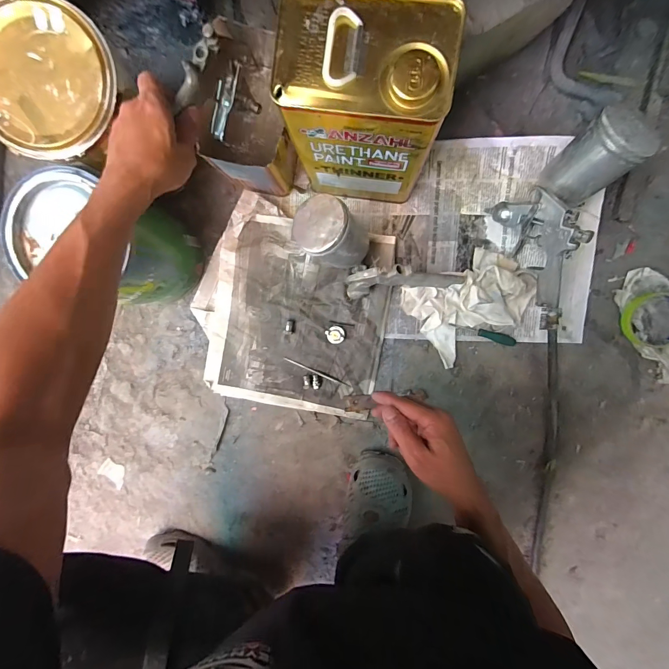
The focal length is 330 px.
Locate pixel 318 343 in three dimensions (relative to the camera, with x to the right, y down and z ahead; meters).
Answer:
(-0.029, 0.017, 0.597)

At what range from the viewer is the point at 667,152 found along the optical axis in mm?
542

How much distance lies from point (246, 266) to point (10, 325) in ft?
1.212

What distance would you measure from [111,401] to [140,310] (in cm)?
18.6

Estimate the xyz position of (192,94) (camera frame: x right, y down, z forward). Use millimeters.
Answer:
(-152, -257, 358)

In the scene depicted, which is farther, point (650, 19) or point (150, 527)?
point (150, 527)

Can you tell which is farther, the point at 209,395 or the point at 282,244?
the point at 209,395

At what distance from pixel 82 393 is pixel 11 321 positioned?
7.7 centimetres

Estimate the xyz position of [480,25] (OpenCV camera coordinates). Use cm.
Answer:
(16.7, -35.5, 38.3)

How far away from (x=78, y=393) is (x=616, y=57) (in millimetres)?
837

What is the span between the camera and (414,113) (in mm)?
310

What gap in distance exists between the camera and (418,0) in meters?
0.303

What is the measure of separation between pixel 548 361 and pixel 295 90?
53.4 cm

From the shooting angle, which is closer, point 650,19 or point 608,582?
point 650,19

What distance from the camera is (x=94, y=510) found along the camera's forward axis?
66.4 cm

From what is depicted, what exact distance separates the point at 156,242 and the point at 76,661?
1.679ft

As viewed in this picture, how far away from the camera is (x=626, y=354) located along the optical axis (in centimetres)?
56.5

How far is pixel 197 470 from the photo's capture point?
2.097 feet

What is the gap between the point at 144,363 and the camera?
0.630m

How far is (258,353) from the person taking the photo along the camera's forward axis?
0.606 meters

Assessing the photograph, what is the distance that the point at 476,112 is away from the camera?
0.536 meters
